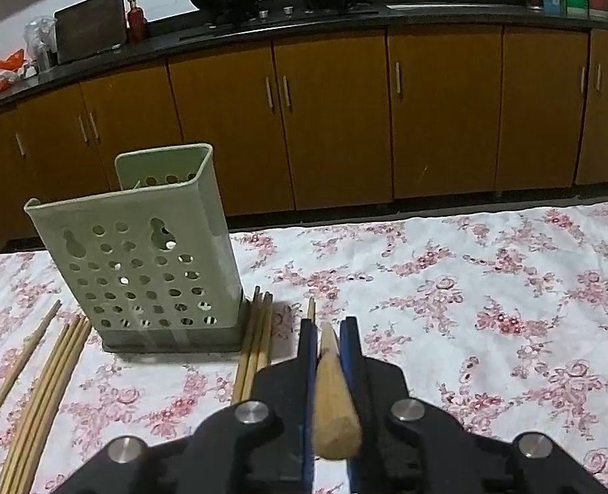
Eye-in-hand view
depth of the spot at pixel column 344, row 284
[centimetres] Approx. 35.5 cm.
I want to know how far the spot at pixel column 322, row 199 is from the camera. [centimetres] Approx. 157.1 cm.
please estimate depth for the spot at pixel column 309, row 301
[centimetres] Approx. 34.2 cm.
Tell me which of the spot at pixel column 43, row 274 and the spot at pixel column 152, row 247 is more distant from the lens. The spot at pixel column 43, row 274.
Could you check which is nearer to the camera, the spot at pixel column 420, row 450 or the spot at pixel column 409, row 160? The spot at pixel column 420, row 450.
